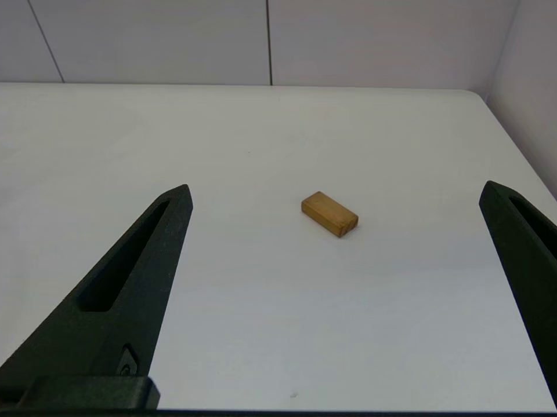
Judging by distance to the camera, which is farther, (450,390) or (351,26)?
(351,26)

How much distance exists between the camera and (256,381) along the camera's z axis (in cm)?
28.2

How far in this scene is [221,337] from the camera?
0.309 metres

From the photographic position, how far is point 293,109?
0.615 metres

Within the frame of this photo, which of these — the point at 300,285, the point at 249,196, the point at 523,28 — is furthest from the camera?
the point at 523,28

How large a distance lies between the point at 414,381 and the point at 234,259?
0.195m

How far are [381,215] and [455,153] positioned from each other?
194 millimetres

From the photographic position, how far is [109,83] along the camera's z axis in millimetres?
675

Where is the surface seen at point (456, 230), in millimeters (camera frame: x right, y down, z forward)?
(197, 24, 415)

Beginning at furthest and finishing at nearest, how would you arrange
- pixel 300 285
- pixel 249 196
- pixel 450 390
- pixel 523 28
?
pixel 523 28
pixel 249 196
pixel 300 285
pixel 450 390

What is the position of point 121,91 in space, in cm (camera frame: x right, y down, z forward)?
(-27.7, -20.7, 65.0)

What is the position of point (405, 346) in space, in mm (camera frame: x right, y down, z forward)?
(107, 115, 308)

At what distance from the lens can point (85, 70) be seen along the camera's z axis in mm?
656

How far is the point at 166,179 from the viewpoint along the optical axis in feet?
1.527

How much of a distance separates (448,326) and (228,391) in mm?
195

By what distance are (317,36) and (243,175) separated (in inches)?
11.78

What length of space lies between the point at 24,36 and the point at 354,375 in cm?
73.9

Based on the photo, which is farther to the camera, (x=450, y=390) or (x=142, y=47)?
(x=142, y=47)

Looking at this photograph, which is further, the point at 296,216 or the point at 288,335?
the point at 296,216

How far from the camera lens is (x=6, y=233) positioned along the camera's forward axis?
389mm

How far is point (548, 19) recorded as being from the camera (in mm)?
513

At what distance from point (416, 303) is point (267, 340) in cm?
14.2

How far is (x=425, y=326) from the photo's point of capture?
0.323 meters
